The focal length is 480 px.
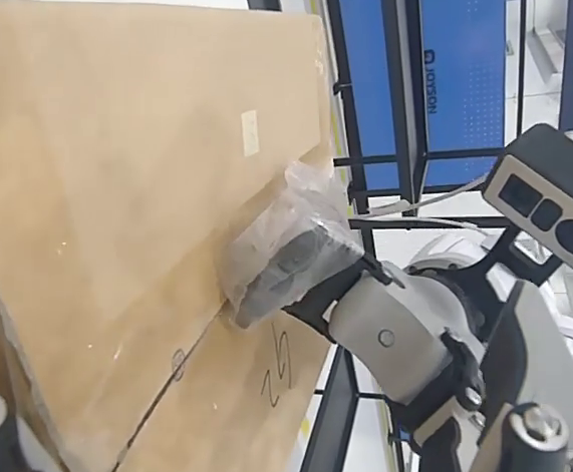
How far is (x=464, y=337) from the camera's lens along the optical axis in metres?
0.222

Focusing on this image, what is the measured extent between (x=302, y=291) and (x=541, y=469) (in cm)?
15.6

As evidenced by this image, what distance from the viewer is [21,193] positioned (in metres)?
0.104

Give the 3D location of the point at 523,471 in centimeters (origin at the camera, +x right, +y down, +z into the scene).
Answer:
(3.6, 3.5, 7.0)

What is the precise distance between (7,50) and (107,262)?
56 mm

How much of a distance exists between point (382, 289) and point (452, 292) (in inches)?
2.13

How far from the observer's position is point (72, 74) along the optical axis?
0.393ft

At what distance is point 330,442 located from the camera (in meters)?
1.587

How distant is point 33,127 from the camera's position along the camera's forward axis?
10.8 centimetres

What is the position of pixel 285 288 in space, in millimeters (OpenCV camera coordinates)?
(0, 23, 212)

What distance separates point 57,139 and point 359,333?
16.4 centimetres

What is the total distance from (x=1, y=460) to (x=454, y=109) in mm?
3156

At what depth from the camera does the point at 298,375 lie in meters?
0.283

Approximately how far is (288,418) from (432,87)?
295.2cm

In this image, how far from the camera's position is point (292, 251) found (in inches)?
8.14

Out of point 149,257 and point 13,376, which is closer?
point 13,376

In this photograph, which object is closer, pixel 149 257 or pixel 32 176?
pixel 32 176

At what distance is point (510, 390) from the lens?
0.100 meters

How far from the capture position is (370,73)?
2995 millimetres

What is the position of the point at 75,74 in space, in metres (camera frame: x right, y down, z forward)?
(-0.053, -0.041, 0.121)
